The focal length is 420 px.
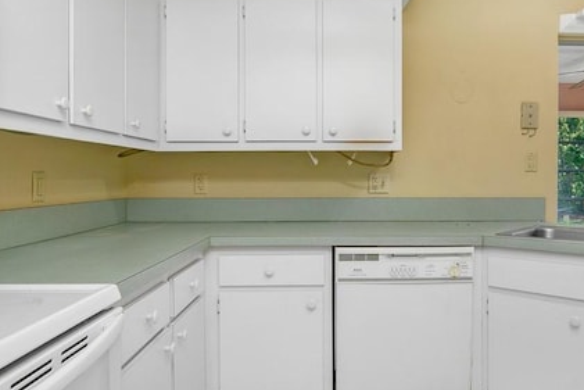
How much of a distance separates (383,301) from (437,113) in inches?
45.1

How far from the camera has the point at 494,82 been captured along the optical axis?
229 centimetres

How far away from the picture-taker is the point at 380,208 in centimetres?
236

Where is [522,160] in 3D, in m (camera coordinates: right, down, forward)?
(1.33, -0.20, 2.29)

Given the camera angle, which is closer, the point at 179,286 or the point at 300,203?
the point at 179,286

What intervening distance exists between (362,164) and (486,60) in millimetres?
936

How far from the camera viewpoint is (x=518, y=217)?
7.48ft

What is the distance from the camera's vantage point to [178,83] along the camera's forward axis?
216 centimetres

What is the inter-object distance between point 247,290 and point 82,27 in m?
1.18

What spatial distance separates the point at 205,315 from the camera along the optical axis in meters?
1.89

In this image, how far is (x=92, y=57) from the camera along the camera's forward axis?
5.15 feet

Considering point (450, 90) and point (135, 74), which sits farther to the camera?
point (450, 90)

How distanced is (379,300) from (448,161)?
0.97 metres

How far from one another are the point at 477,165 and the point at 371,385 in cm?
132

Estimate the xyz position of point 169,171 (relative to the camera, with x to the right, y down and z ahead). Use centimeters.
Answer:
(-67, -14, 249)

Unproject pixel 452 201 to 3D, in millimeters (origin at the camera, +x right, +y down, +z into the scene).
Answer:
(922, 39, 2317)

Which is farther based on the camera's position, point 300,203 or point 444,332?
point 300,203

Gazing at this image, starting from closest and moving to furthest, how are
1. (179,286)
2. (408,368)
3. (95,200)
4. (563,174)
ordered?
1. (179,286)
2. (408,368)
3. (95,200)
4. (563,174)

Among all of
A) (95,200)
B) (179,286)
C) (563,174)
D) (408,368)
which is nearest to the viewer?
(179,286)

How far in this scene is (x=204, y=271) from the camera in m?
1.88

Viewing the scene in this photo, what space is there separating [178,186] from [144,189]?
186 mm

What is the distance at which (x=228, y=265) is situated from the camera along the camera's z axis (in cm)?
190

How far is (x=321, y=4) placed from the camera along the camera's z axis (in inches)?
81.5
